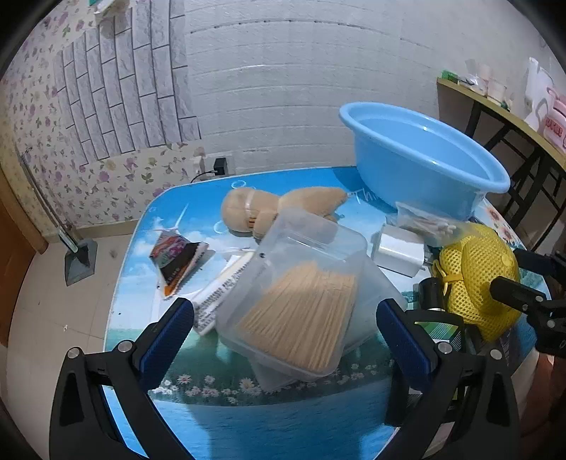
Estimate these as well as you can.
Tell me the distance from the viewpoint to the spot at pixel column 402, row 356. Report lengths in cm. That's 7 cm.
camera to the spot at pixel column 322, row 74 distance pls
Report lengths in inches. 21 in, roughly.
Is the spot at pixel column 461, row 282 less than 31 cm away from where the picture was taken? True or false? true
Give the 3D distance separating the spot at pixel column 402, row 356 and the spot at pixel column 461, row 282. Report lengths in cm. 12 cm or so.
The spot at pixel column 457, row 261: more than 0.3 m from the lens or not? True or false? false
